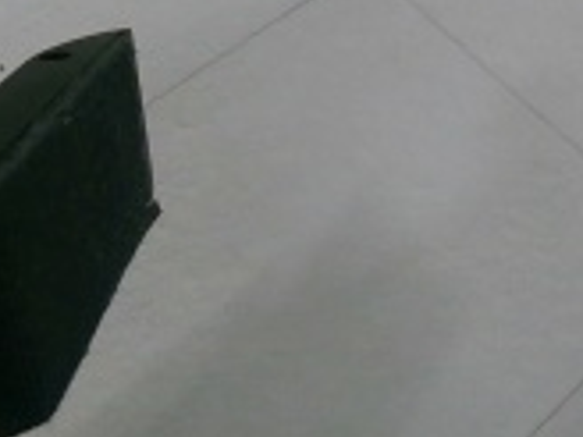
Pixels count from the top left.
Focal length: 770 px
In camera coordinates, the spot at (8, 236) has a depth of 7.7 cm.
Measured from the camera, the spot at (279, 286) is 13.6 cm away.
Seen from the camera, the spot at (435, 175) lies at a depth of 14.2 cm.
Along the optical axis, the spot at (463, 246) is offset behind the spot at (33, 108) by 5.0 cm.
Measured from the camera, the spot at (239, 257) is 13.9 cm away.
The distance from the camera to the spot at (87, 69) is 9.4 cm.
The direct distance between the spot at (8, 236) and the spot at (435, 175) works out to 8.5 cm.
